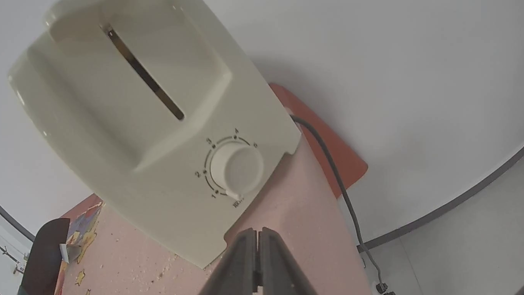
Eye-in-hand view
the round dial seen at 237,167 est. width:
3.0 cm
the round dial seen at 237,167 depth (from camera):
10.9 cm
